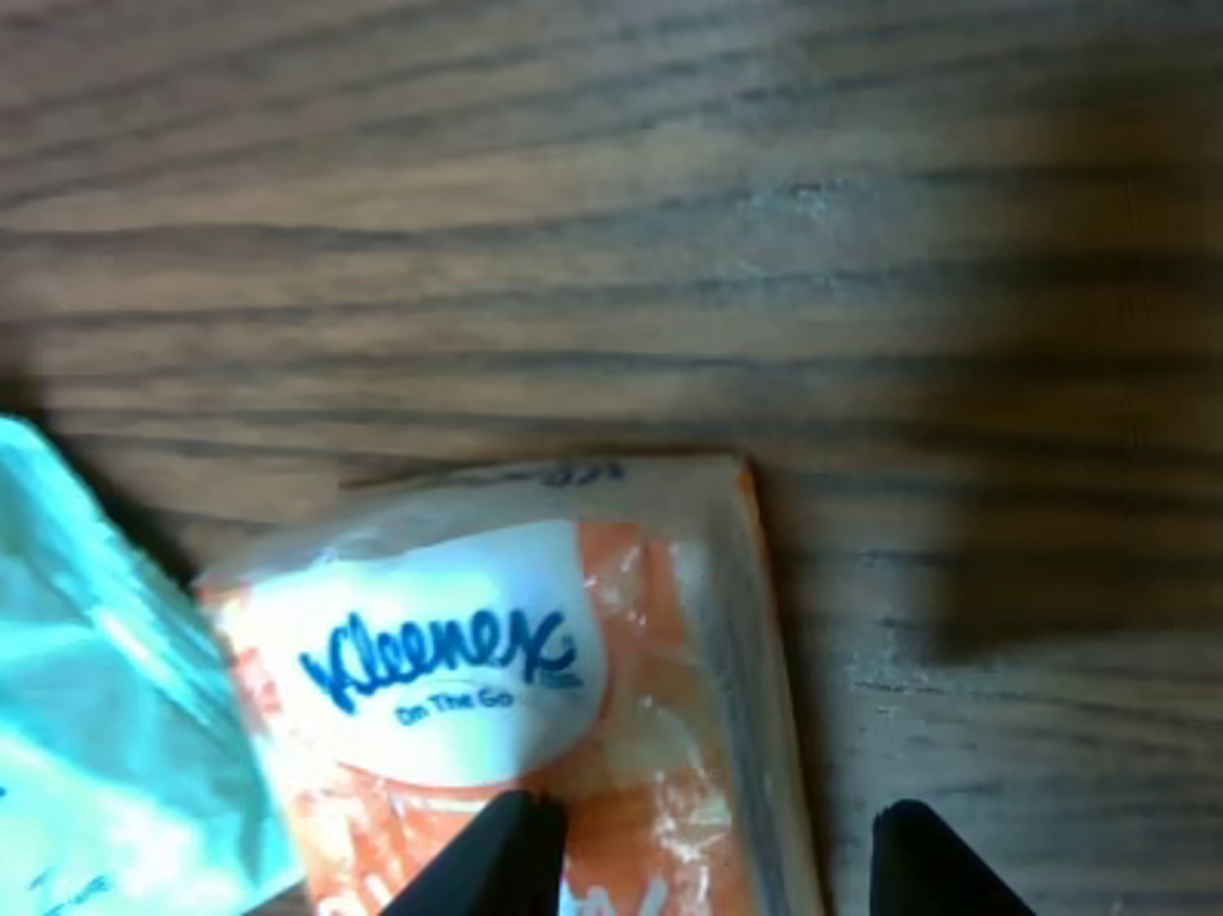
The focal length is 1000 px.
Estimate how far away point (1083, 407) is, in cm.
9.6
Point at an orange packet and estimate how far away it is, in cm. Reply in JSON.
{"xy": [496, 637], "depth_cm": 9.1}
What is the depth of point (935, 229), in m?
0.094
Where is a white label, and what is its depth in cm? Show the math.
Location: (428, 643)
Edges: (409, 550), (454, 789)
Size in pixels = sqrt((454 - 409)**2 + (789 - 550)**2) = 243 px
Physical size ~ 2.4 cm
Distance from the camera = focal length * physical size / size in pixels = 1000 * 2.4 / 243 = 9.9 cm
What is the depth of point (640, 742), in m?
0.094
